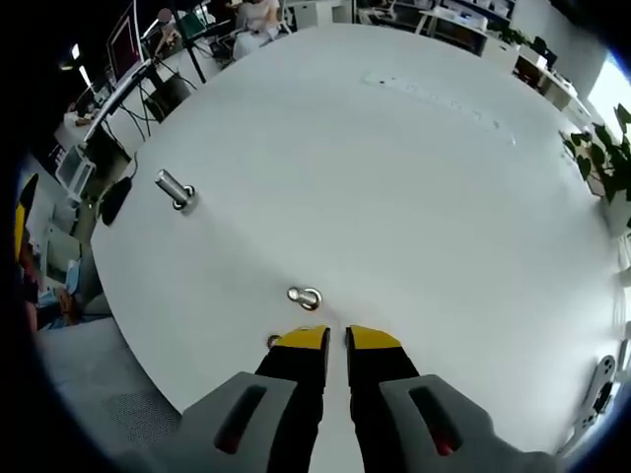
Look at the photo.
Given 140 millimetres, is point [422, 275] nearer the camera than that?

no

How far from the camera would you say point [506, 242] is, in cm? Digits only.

17.5

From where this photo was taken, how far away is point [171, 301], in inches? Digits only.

6.9

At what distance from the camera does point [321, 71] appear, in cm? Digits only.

32.0

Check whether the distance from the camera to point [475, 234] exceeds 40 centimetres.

no

